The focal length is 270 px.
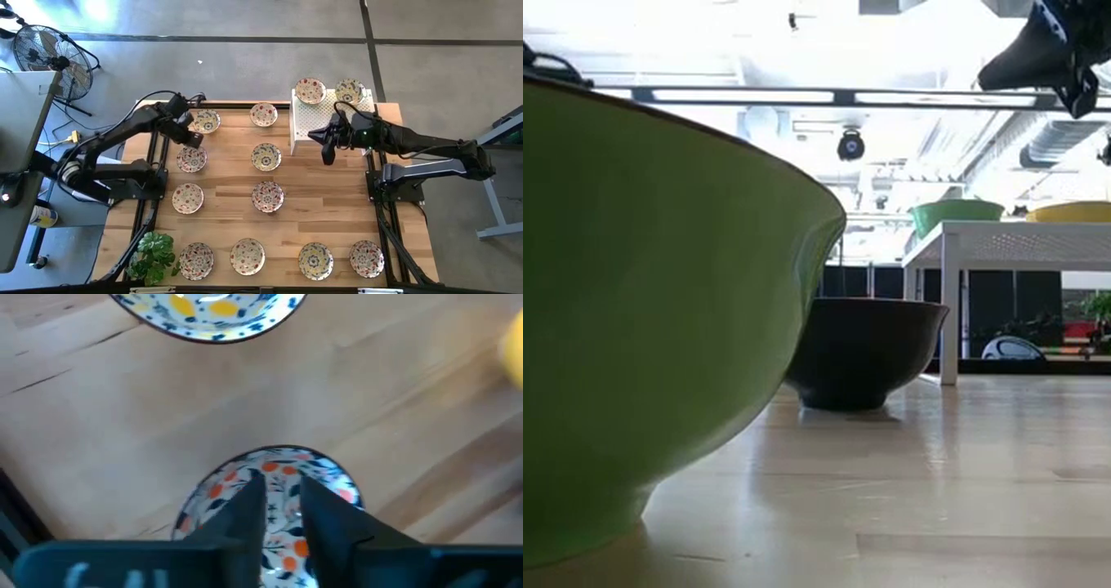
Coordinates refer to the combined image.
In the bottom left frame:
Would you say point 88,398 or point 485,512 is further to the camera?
point 485,512

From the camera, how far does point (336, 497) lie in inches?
3.28

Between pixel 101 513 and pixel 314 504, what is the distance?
159 mm

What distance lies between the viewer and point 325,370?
20.8 centimetres

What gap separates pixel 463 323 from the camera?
238 millimetres

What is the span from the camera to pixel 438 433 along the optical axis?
0.247m

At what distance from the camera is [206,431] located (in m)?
0.190

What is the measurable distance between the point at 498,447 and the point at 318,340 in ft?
0.746

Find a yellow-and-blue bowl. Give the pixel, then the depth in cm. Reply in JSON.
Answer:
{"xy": [208, 310], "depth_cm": 17.8}

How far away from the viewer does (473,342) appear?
0.802 feet

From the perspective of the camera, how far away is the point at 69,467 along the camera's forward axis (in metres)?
0.169

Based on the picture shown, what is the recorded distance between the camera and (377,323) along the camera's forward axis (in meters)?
0.215

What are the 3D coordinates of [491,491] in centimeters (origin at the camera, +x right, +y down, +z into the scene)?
(24.1, 5.1, 27.7)

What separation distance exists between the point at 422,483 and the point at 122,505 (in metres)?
0.258

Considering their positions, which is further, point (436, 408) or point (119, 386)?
point (436, 408)

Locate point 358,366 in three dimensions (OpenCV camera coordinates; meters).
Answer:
(0.078, -0.063, 0.216)

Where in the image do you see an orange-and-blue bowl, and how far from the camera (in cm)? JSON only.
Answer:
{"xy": [278, 470], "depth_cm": 15.9}

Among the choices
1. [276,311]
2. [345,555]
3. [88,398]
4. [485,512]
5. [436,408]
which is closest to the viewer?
[345,555]

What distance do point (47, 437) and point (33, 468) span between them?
0.069 ft
